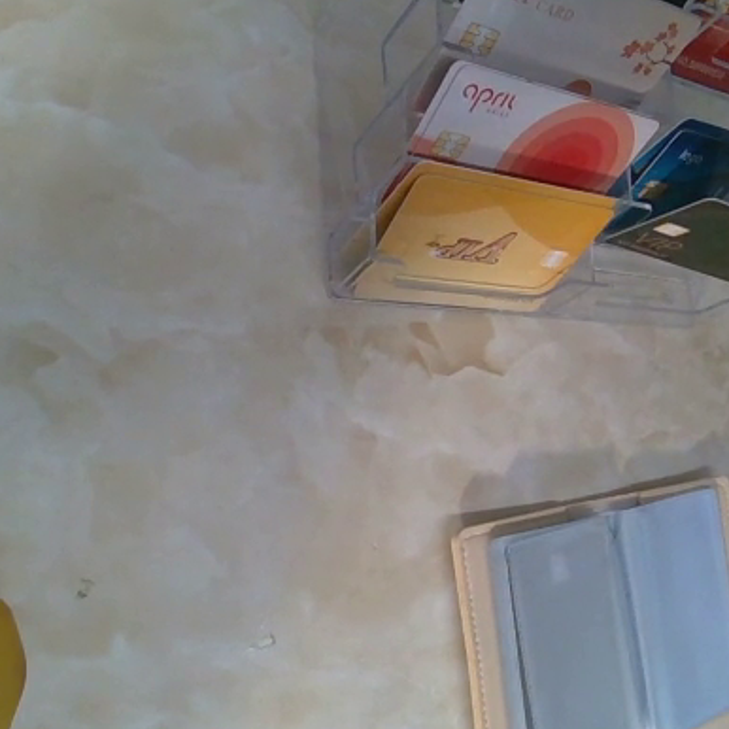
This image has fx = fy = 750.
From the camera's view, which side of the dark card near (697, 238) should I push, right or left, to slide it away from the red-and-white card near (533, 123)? Left
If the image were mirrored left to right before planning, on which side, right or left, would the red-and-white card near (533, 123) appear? Left
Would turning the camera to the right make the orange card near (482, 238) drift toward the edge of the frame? No
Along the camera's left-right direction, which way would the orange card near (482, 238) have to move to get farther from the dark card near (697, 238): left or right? Left
